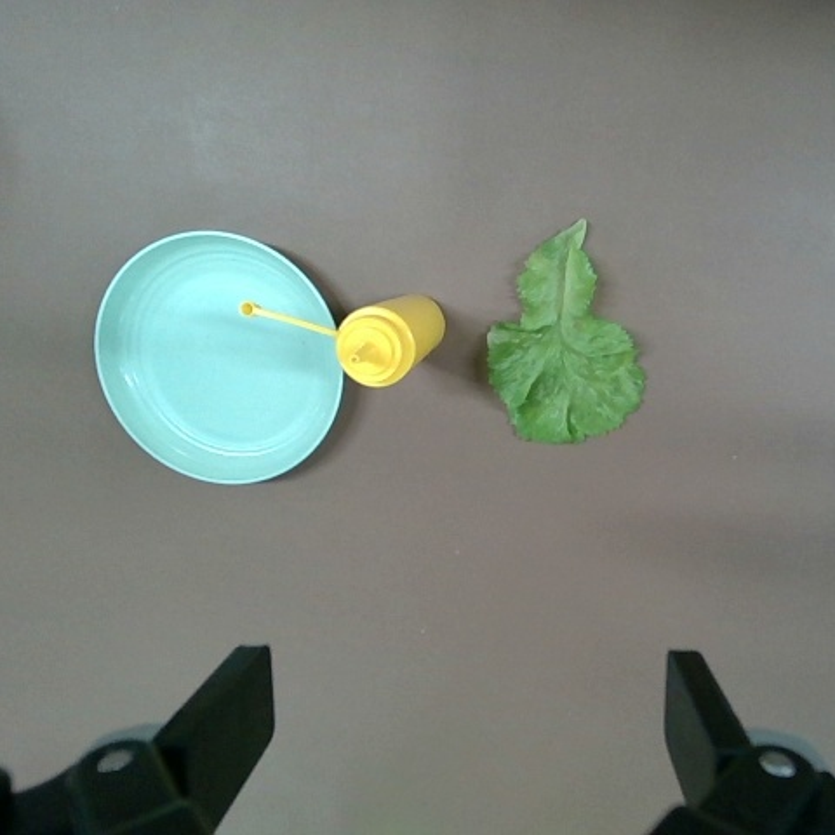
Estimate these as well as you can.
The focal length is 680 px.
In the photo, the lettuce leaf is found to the right of the gripper.
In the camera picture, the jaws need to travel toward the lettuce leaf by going up.
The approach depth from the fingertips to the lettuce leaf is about 36.9cm.
